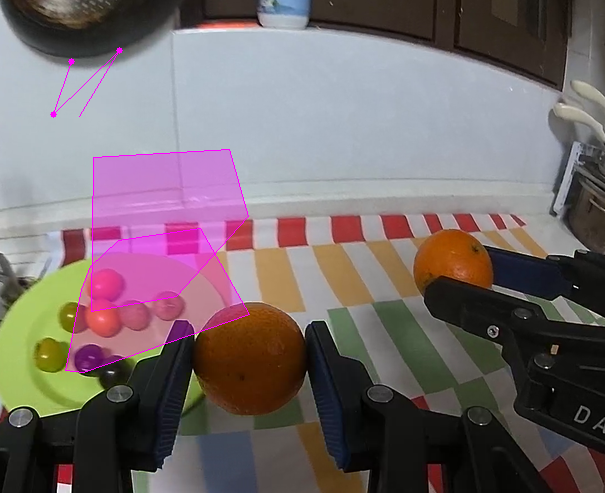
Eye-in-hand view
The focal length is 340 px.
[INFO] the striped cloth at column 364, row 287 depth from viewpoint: 35.9 centimeters
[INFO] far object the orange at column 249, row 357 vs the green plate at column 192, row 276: the green plate
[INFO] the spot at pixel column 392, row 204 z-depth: 46.1 centimeters
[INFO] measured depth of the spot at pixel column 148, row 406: 6.9 centimeters
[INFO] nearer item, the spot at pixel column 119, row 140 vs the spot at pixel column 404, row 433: the spot at pixel column 404, row 433
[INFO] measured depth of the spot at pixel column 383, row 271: 38.4 centimeters
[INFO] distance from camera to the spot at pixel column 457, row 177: 49.2 centimeters
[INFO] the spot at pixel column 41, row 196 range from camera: 32.9 centimeters
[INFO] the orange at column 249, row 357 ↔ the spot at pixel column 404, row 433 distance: 5.1 centimeters
